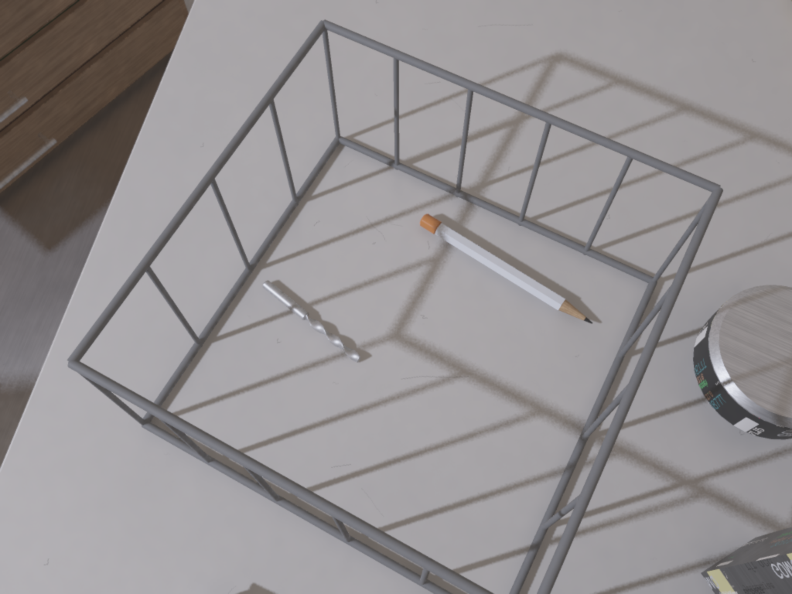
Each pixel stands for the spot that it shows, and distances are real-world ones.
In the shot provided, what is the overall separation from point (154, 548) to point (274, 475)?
141 mm

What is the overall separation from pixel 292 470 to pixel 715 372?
244 mm

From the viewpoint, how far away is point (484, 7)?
1.900ft

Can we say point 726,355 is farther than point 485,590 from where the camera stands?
Yes

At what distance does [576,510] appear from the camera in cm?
32.1

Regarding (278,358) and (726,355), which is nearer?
(726,355)

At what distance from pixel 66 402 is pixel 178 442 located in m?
0.07

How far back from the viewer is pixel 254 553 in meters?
0.42

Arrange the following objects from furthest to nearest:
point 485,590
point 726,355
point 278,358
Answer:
point 278,358 > point 726,355 > point 485,590

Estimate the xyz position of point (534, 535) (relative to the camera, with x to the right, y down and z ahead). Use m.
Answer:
(0.076, 0.131, 0.426)

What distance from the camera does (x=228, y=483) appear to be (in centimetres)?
43.8

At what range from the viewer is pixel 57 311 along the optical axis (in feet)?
4.40

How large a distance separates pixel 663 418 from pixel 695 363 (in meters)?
0.04

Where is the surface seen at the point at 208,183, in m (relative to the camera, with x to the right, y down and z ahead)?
(-0.094, -0.057, 0.387)

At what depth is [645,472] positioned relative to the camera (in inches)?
17.29

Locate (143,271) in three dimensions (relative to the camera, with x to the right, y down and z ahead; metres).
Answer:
(-0.120, -0.012, 0.368)

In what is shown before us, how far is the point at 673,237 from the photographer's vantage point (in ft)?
1.64

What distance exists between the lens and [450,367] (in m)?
0.47

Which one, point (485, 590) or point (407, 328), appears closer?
point (485, 590)

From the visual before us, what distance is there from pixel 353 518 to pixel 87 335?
0.15 m

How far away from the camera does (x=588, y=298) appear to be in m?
0.48

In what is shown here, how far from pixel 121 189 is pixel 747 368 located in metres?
0.40

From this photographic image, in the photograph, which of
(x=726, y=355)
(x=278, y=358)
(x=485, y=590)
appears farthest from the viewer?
(x=278, y=358)
